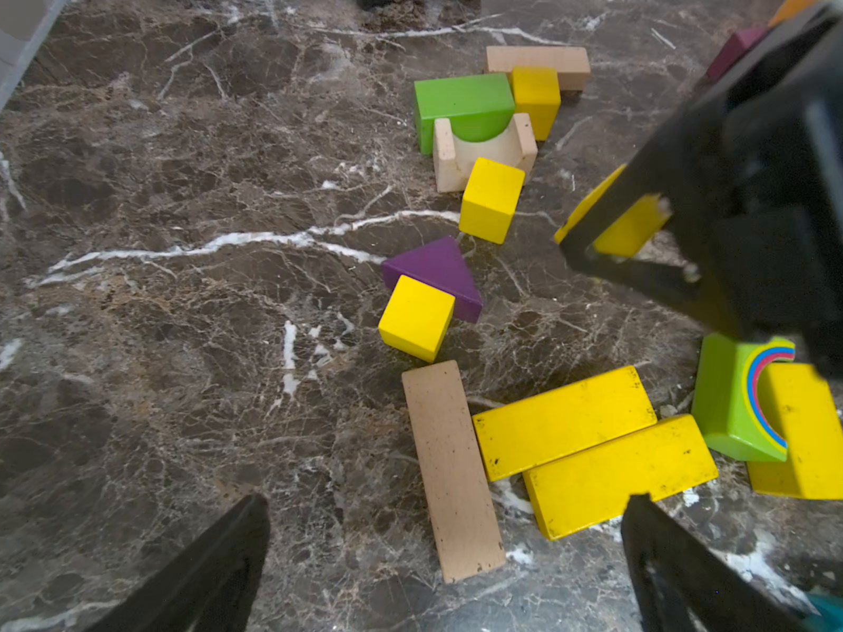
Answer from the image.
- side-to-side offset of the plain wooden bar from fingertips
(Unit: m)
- 0.004m to the right
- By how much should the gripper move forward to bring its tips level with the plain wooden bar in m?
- 0.057m
